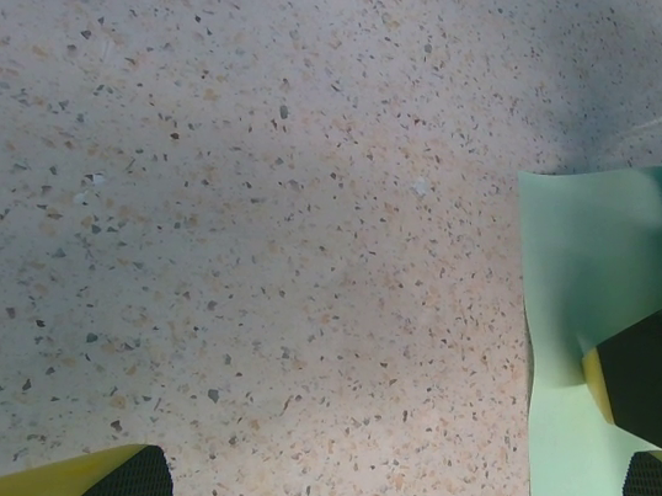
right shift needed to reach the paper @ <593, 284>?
yes
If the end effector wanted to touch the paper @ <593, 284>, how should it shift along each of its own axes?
4.2 inches right, 1.6 inches down and 6.7 inches forward
